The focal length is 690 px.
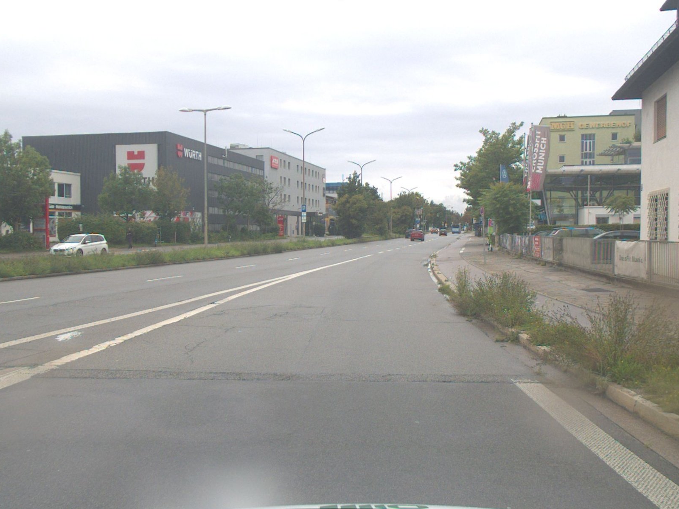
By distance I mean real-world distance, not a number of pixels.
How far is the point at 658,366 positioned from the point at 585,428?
6.48 feet

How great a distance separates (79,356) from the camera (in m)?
8.84

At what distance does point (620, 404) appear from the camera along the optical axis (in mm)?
6722

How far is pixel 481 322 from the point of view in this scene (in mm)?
13331

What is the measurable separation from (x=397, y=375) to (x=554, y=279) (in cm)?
1476

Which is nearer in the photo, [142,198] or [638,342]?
[638,342]

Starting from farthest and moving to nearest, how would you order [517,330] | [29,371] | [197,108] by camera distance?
[197,108]
[517,330]
[29,371]

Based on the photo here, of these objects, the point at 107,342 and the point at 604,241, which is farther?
the point at 604,241

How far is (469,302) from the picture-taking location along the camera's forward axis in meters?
14.8

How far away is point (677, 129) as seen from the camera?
70.0ft

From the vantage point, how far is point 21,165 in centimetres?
5289

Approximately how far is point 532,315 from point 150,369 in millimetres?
6704

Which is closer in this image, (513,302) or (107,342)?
(107,342)

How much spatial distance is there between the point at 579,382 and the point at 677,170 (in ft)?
53.1

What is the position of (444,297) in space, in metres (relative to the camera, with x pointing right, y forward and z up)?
(2.74, 17.98, -1.09)

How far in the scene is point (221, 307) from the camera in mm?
14980

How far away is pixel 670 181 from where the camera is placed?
22.2m

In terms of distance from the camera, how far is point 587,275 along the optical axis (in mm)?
22402

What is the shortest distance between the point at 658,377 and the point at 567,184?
227ft

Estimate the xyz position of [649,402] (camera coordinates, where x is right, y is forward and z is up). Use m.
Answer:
(2.86, 6.34, -1.30)

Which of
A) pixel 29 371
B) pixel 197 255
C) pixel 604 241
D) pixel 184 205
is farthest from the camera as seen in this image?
pixel 184 205

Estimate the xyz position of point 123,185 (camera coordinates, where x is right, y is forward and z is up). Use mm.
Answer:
(-21062, 66762, 6353)

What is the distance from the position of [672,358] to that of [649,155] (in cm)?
1978
